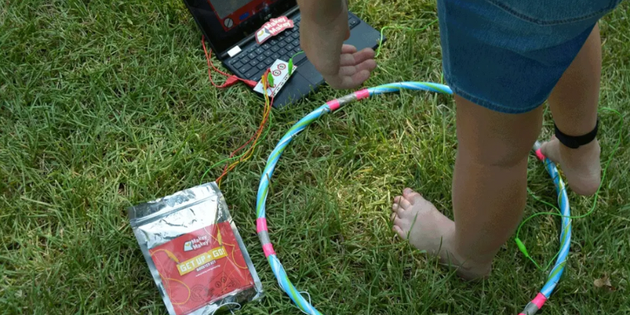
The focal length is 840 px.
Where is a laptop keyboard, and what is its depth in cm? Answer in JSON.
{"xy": [274, 52], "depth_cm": 171.0}
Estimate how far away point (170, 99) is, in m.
1.643
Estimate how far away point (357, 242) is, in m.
1.466
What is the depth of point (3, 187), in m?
1.520
